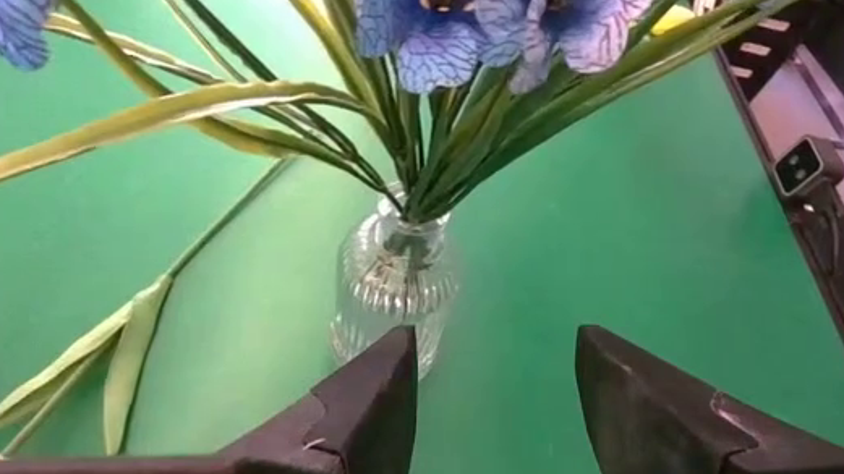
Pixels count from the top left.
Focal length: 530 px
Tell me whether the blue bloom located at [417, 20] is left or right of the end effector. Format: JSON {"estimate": "left"}
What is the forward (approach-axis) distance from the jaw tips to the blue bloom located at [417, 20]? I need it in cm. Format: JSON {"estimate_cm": 1.2}
